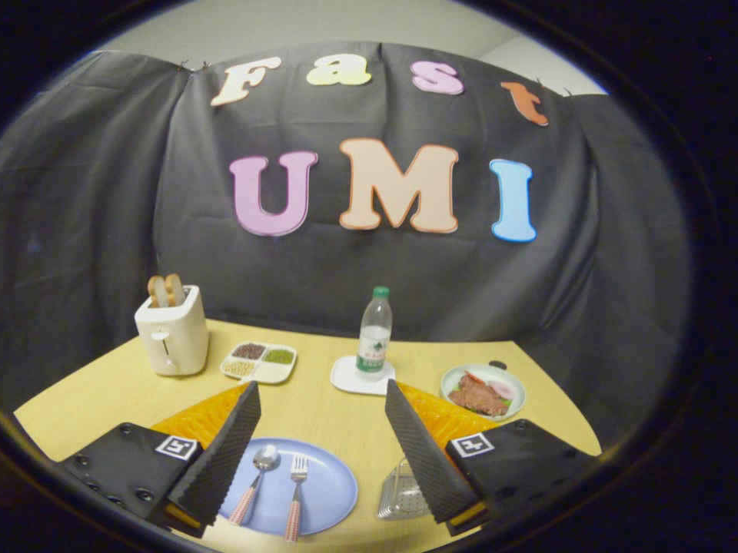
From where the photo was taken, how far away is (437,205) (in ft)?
1.99

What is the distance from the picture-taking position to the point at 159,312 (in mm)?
359

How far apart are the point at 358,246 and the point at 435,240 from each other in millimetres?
201

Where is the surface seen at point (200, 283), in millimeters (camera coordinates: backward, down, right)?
(-702, 23, -556)

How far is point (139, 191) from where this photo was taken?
570mm

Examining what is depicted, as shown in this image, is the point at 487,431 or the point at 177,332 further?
the point at 177,332

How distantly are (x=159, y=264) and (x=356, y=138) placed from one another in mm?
835

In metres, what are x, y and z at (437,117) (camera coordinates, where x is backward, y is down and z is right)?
(-0.538, -0.495, 0.212)

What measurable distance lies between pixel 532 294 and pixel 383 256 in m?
0.47

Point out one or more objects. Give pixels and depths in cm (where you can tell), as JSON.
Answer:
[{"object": "blue plate", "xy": [326, 492]}, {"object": "water bottle", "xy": [374, 334]}, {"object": "fork", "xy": [296, 495]}, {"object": "wire cutlery holder", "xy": [400, 492]}, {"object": "white toaster", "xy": [174, 334], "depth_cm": 36.7}, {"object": "spoon", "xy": [256, 481]}]

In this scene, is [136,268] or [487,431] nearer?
[487,431]

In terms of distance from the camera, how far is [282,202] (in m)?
0.62

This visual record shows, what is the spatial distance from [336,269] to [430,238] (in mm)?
265

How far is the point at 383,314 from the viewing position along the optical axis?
0.47 meters

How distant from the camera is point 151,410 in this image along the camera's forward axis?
257 mm

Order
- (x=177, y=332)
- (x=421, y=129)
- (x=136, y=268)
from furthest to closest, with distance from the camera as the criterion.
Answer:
1. (x=136, y=268)
2. (x=421, y=129)
3. (x=177, y=332)

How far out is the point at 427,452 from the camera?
0.233 ft

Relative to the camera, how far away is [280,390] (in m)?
0.42
